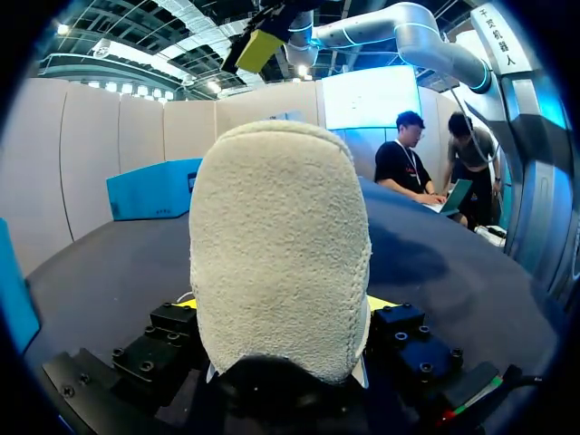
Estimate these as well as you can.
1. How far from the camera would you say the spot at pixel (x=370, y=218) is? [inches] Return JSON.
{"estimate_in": 13.6}
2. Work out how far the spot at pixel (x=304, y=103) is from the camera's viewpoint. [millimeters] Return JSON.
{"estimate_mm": 2019}
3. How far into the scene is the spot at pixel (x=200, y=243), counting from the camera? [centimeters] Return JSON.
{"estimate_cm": 5.2}
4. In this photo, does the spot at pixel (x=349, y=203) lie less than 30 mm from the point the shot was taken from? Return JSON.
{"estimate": false}
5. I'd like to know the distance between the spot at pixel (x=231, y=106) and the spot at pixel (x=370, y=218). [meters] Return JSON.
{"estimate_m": 2.770}
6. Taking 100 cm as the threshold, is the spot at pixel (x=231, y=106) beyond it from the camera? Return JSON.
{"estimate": true}
